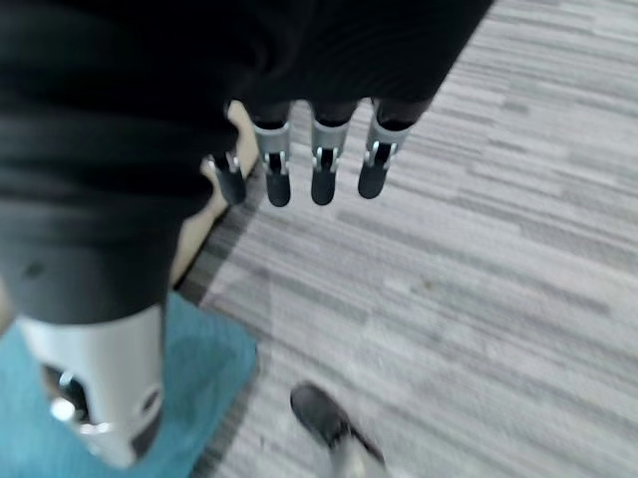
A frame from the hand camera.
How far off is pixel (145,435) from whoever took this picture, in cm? 7.4cm.
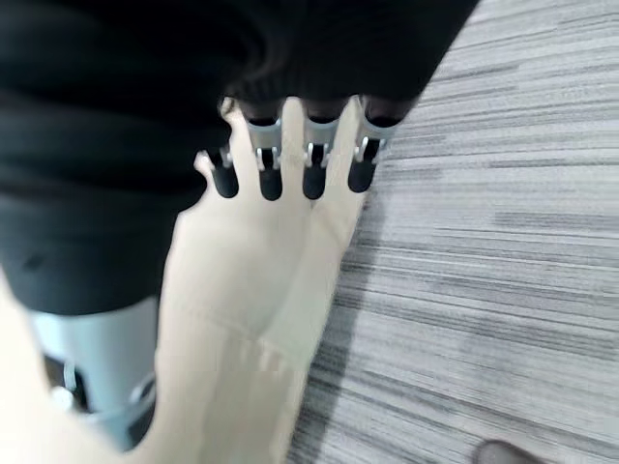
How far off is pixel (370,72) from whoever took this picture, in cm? 7.3cm.
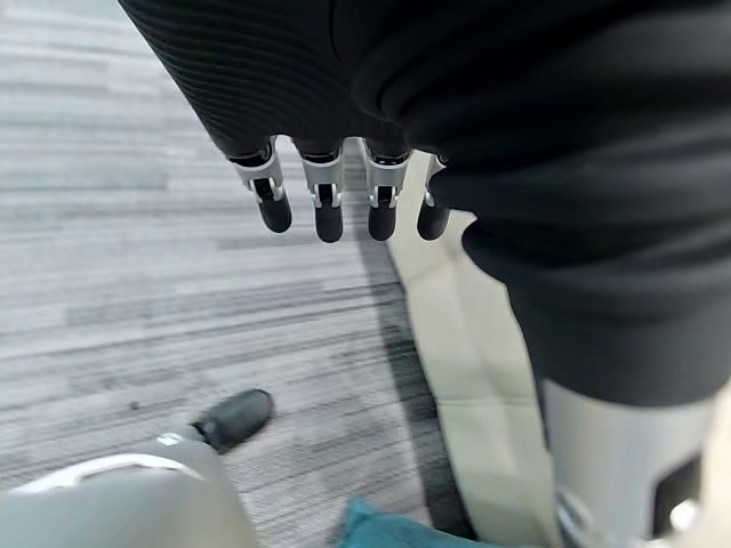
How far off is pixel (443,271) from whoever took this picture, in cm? 57.5cm.
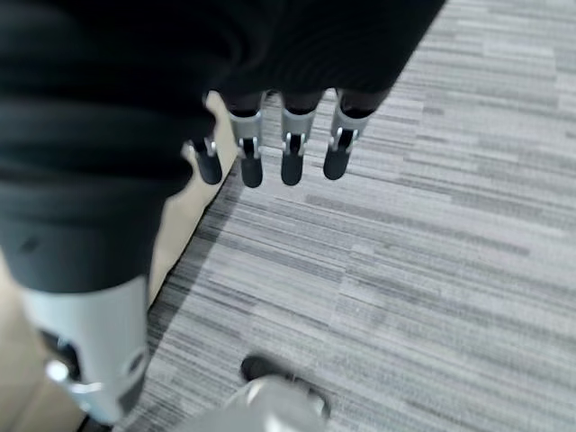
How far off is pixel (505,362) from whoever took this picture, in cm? 51.6cm.
